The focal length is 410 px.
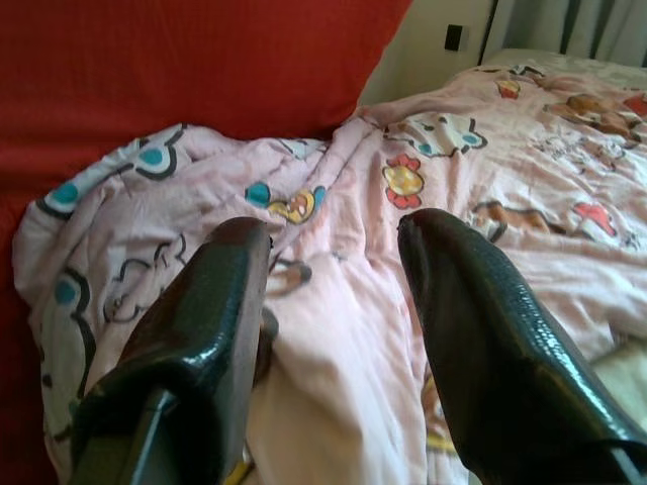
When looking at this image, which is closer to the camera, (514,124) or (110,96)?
(110,96)

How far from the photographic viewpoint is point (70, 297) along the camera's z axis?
1.366 ft

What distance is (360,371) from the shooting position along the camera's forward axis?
0.28 m

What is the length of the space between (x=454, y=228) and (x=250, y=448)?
0.26m

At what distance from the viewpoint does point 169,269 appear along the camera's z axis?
16.45 inches

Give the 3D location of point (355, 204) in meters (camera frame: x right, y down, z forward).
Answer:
(0.049, -0.046, 0.551)

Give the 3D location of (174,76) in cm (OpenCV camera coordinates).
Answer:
(-16.3, -18.3, 45.3)

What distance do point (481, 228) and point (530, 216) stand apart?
102 mm

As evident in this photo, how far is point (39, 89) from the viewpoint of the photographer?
1.170 feet

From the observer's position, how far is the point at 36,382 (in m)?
0.51

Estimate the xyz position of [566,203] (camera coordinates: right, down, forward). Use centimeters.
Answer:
(36.6, -5.2, 58.9)

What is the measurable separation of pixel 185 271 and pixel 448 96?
919 millimetres

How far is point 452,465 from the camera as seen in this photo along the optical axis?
0.30 metres

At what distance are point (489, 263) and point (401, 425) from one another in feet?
0.86

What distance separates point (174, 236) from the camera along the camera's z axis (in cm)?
43.5

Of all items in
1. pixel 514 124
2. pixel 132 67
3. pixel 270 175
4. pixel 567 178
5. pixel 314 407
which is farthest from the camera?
pixel 514 124

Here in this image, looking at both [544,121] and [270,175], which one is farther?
[544,121]

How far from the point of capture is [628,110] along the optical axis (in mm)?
845

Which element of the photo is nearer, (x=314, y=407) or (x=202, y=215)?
(x=314, y=407)

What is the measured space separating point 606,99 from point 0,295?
114.1 centimetres

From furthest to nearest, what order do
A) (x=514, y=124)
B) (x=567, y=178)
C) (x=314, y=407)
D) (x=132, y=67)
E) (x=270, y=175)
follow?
(x=514, y=124), (x=567, y=178), (x=270, y=175), (x=132, y=67), (x=314, y=407)

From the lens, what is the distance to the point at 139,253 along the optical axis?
1.383ft

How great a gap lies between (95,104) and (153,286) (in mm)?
195
